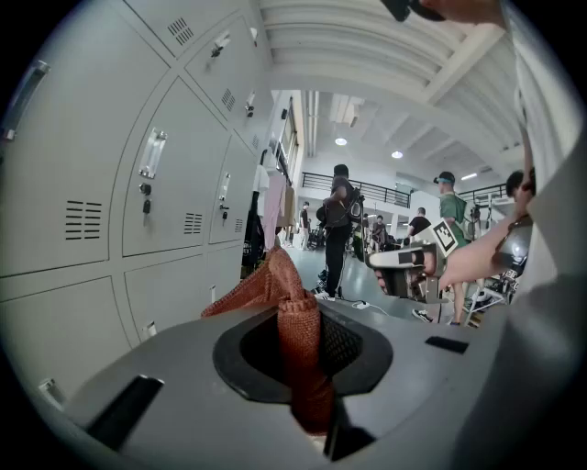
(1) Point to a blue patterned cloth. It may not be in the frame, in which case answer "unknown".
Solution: unknown
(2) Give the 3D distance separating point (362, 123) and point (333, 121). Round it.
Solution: 1.0 metres
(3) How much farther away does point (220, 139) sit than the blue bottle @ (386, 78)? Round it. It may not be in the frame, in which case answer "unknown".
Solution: unknown
